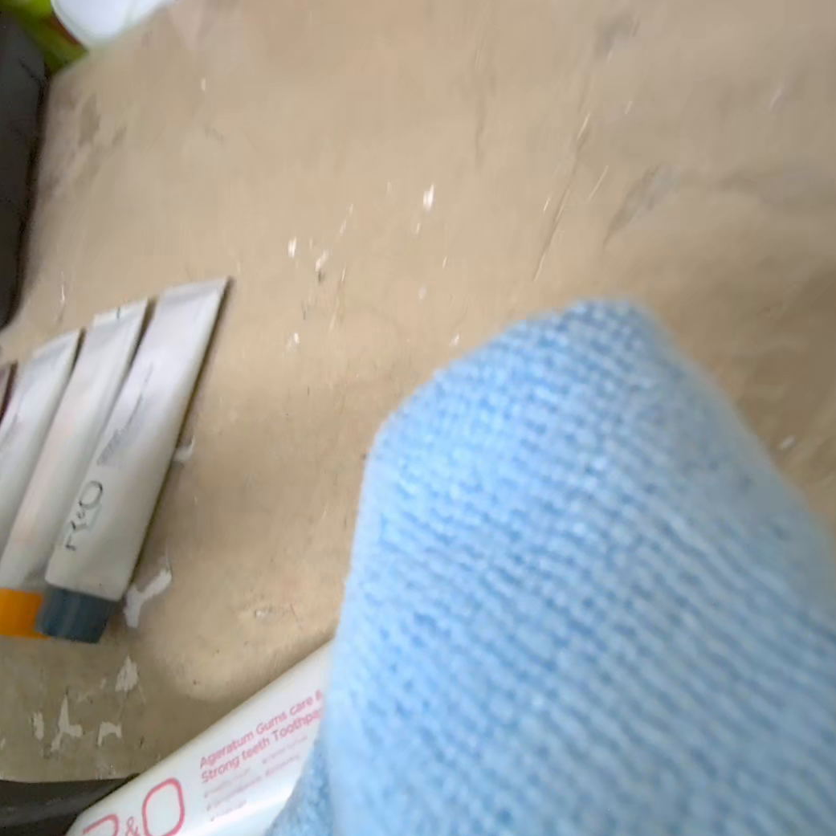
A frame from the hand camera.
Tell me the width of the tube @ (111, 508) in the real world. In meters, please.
0.034 meters or so.
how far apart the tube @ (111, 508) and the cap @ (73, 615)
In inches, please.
Roughly 1.7 inches.
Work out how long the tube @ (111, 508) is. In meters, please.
I'd say 0.170 meters.
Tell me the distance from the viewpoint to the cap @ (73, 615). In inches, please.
Looks like 9.0 inches.
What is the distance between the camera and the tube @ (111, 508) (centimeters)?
About 23.8 centimeters from the camera.
